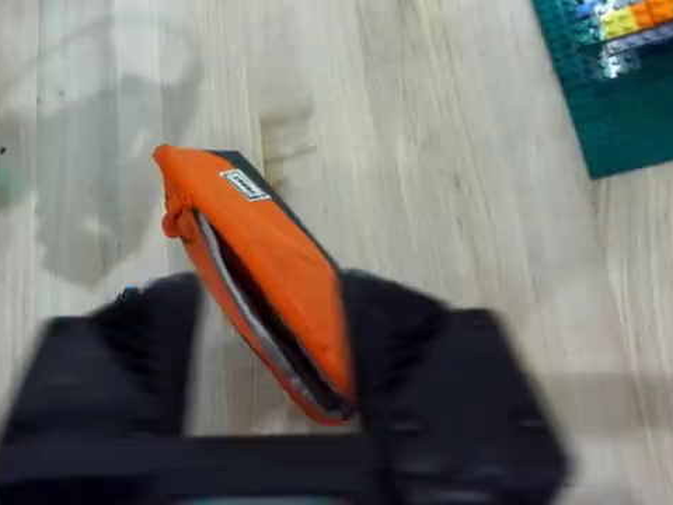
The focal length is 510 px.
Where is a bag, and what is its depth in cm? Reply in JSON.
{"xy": [261, 267], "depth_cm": 30.9}
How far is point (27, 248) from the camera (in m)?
0.48
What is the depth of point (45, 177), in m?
0.49
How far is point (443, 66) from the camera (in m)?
0.40
